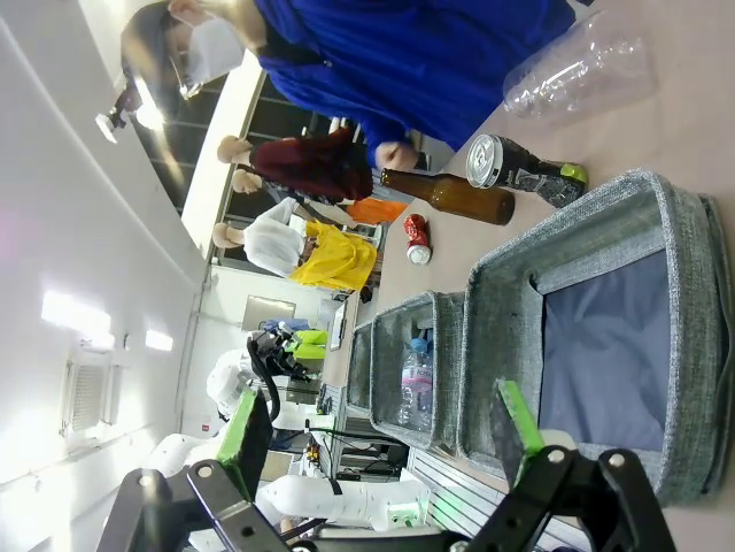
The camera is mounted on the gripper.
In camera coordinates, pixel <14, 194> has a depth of 1.604 metres.
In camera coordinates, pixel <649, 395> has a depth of 0.273 metres.
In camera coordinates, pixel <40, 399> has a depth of 1.945 metres.
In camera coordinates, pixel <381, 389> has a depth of 0.783 metres.
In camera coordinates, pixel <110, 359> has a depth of 3.021 metres.
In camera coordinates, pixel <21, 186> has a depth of 1.652 metres.
